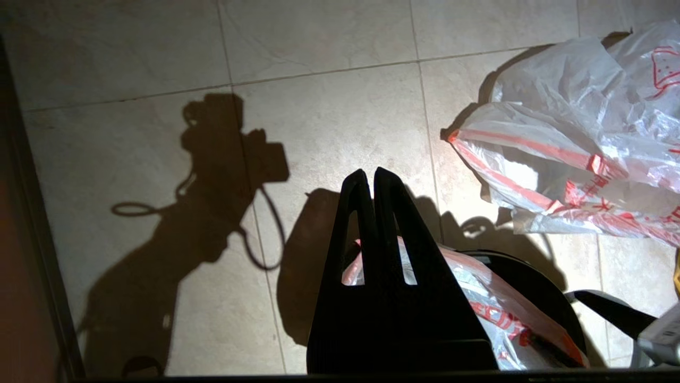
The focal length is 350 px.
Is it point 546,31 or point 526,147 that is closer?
point 526,147

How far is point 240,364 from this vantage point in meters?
0.57

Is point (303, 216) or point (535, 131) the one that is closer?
point (535, 131)

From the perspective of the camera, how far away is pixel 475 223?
1.988 feet

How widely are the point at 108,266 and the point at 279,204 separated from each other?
281 mm

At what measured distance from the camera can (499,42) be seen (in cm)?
59.5

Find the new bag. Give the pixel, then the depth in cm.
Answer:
(584, 138), 42.2 cm

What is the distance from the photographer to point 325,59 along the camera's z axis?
57.3 centimetres

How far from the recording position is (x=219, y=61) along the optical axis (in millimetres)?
542

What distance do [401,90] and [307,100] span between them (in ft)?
0.52

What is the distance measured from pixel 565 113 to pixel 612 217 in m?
0.17

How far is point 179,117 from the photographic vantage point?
1.763 ft

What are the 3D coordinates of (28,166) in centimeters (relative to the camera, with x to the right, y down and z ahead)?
(-46.1, -4.4, 50.8)

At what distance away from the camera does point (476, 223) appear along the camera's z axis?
60.6 cm

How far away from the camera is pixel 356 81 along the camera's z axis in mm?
574

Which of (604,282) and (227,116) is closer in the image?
(227,116)

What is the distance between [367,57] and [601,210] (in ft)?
1.41

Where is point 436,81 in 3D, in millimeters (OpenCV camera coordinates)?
(165, -195, 581)
